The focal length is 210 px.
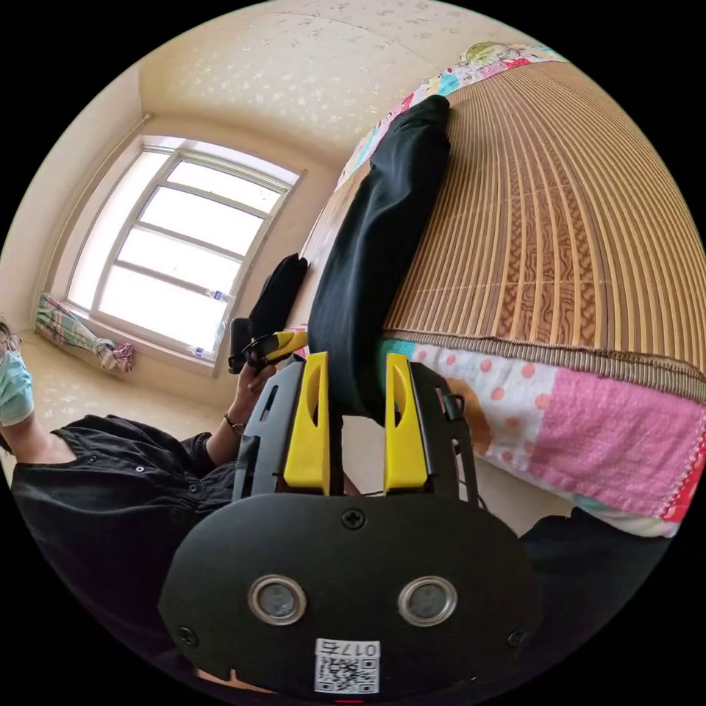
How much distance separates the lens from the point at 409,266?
0.677ft

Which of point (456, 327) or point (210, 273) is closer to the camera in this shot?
point (456, 327)

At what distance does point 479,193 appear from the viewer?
147mm

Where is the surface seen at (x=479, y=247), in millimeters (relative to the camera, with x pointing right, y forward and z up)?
(105, 139, 95)

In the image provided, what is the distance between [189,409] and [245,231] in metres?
1.43

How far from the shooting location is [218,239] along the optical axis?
1.26 metres

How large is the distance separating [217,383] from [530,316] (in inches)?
65.75

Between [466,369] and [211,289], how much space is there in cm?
174.5

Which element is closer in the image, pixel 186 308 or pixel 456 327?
pixel 456 327

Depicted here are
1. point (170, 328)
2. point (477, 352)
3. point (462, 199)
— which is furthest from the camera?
point (170, 328)

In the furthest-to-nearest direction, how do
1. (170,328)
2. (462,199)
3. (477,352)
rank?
(170,328) > (462,199) > (477,352)

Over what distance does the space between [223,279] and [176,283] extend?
0.39 meters

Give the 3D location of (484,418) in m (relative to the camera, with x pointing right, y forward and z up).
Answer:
(0.081, 0.111, -0.036)

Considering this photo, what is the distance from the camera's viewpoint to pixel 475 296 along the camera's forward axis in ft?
0.44

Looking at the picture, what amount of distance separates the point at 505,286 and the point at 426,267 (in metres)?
0.09

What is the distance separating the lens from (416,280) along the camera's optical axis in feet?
0.63

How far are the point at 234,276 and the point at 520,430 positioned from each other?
70.02 inches

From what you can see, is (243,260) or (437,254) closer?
(437,254)

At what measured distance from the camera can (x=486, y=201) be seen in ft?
0.46

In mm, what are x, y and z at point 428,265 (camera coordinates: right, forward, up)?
(73, 183, 94)

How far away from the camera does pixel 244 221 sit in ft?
4.32

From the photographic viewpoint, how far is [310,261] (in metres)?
0.74

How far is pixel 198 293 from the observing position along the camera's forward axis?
1.26 meters
